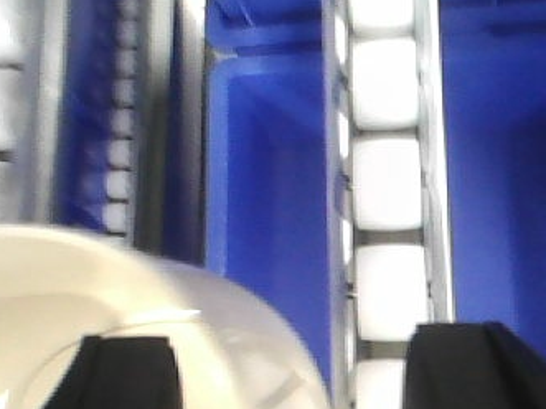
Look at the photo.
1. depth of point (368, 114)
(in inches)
10.4 in
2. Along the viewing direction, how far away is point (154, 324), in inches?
7.0 in
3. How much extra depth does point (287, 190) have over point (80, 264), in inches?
24.3 in
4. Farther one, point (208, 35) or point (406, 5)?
point (208, 35)
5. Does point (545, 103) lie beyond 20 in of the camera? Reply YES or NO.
YES
